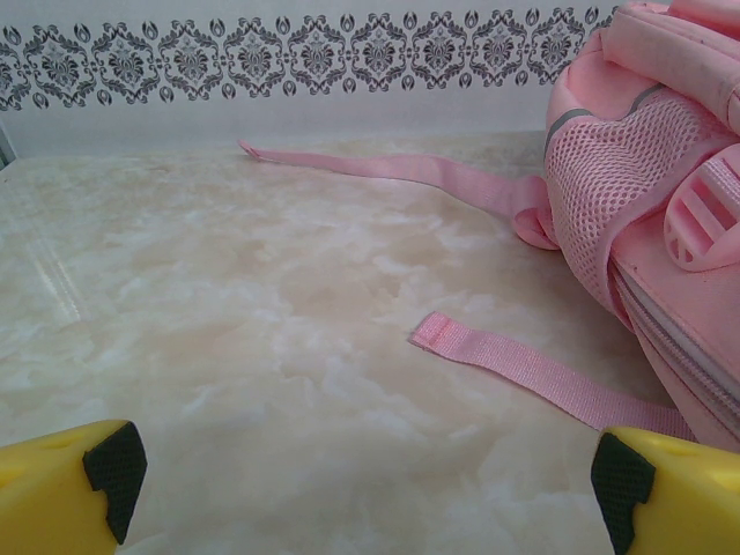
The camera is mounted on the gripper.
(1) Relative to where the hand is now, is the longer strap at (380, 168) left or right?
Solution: right
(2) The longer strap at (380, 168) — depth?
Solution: Estimated at 38.4 centimetres.
